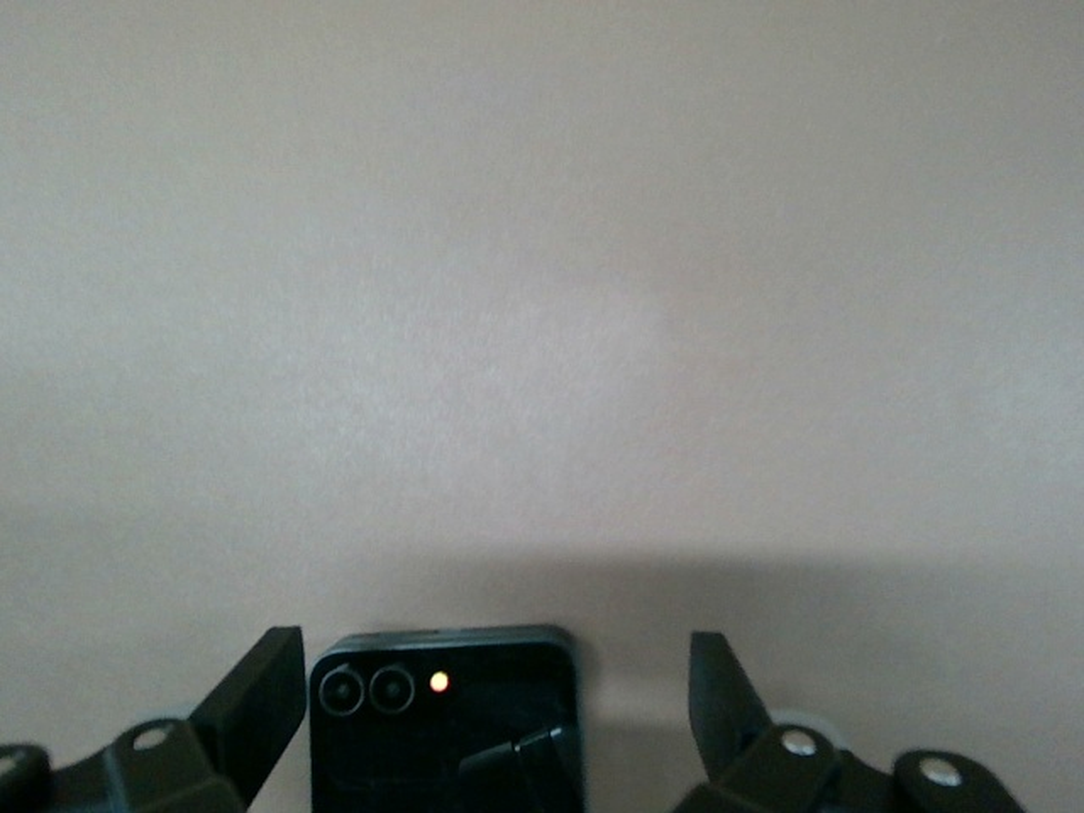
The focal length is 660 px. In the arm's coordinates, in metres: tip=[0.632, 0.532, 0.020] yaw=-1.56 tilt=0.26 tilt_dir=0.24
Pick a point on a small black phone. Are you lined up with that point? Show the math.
Small black phone: at (444, 722)
Where the gripper would land: (507, 640)
Offset right in the image: about -0.016 m
Offset up in the image: about -0.020 m
Image right, in the arm's axes = (cos(yaw), sin(yaw)) = (cos(-1.56), sin(-1.56)) = (0.011, -1.000)
Image up, in the arm's axes = (-sin(yaw), cos(yaw)) = (1.000, 0.011)
Move = offset right * image right + offset up * image up = -0.016 * (0.011, -1.000) + (-0.020) * (1.000, 0.011) = (-0.020, 0.016) m
Target = tip + move = (0.632, 0.532) + (-0.020, 0.016) = (0.612, 0.548) m
Distance to move = sqrt((-0.020)^2 + 0.016^2) = 0.026 m
Lined up (within 0.02 m)? 0.026 >= 0.02, so no
